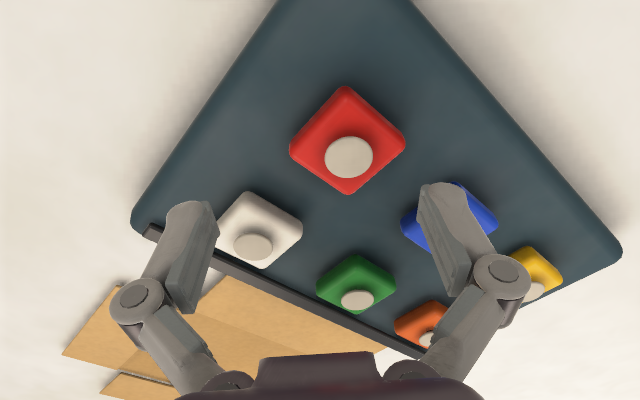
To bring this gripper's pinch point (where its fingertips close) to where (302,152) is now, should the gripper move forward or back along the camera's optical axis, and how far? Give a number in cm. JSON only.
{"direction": "forward", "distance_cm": 2.5}

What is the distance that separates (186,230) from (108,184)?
0.413ft

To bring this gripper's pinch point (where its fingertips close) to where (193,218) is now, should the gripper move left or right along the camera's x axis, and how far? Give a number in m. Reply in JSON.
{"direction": "left", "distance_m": 0.038}

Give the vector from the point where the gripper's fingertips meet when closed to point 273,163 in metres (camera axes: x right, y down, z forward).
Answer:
(-0.021, -0.020, 0.045)

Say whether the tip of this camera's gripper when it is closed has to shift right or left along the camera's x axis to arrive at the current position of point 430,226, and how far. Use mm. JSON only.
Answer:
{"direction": "right", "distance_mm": 35}

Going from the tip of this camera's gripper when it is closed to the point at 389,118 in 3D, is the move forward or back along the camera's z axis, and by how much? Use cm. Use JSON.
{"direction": "forward", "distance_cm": 3.2}

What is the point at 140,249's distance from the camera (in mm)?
234

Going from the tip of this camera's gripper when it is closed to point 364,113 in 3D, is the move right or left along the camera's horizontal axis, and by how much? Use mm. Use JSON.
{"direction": "right", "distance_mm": 19}

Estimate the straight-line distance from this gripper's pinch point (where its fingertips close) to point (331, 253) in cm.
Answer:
9.3

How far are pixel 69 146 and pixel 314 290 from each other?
16.3cm

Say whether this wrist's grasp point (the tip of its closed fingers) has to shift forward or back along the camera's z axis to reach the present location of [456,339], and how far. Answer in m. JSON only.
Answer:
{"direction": "back", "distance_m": 0.047}

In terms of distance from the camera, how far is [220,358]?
1.076 feet

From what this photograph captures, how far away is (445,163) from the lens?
6.63 inches

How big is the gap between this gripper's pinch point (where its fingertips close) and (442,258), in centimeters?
4.4

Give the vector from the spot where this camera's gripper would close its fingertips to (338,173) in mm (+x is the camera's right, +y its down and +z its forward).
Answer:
(9, -14, 27)

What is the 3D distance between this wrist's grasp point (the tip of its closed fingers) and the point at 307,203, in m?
0.062

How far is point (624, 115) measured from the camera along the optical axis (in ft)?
0.591

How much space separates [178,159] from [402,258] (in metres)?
0.139

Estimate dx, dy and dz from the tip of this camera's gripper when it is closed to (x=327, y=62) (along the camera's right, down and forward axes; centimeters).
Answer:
(0.4, -5.7, 1.5)

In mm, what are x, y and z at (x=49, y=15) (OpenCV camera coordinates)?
(-111, -76, 143)
